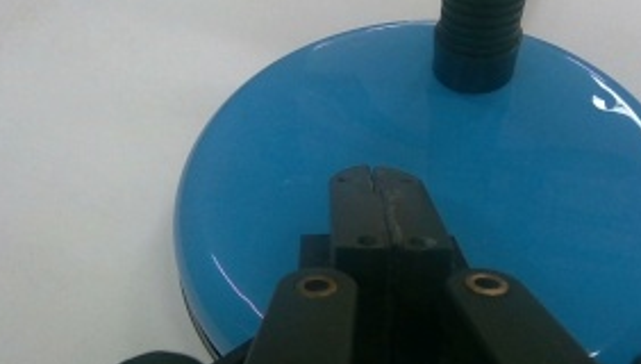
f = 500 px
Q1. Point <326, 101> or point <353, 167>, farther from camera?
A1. point <326, 101>

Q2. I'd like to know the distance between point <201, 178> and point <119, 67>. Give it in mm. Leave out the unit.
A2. 104

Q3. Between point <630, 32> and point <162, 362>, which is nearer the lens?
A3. point <162, 362>

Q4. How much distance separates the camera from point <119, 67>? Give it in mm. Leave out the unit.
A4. 213

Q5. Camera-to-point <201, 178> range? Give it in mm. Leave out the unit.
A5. 136

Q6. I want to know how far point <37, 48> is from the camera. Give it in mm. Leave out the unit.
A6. 229

